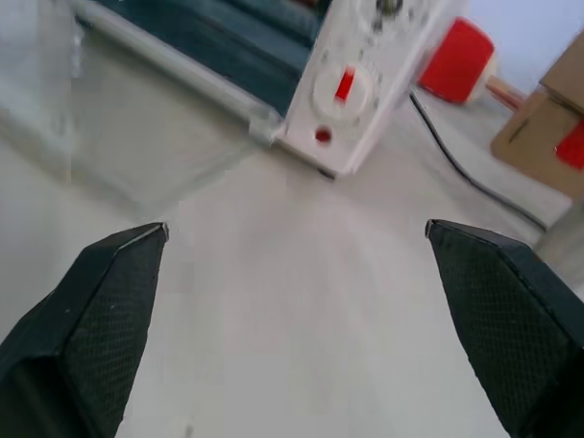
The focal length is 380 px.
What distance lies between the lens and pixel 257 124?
311 millimetres

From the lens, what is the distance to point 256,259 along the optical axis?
0.729 feet

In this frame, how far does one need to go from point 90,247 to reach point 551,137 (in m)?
0.614

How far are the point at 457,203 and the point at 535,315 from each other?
0.318 metres

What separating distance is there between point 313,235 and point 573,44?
0.498m

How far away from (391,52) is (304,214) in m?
0.122

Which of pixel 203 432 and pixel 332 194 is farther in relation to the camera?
pixel 332 194

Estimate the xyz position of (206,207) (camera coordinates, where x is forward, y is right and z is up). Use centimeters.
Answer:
(24.3, -5.5, 0.7)

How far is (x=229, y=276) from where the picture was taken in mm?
206

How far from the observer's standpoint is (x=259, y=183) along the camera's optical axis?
11.24 inches

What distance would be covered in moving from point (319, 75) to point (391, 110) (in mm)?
59

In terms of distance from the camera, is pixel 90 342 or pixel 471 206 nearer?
pixel 90 342

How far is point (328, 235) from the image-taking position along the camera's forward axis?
0.869 ft

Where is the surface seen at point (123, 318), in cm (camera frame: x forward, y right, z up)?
(7.2, -3.3, -1.9)

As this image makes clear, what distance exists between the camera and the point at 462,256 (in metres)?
0.088

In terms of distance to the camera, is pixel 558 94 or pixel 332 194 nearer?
pixel 332 194

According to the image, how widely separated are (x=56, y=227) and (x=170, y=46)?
197mm

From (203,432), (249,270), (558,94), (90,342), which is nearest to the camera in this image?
(90,342)

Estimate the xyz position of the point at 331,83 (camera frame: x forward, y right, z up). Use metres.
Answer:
(0.271, 0.028, 0.098)

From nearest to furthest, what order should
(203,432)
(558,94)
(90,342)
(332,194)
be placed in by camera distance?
(90,342) → (203,432) → (332,194) → (558,94)

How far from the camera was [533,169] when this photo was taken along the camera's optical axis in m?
0.552

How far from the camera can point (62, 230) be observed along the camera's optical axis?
19.4cm

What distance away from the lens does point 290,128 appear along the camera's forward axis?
30.2 centimetres
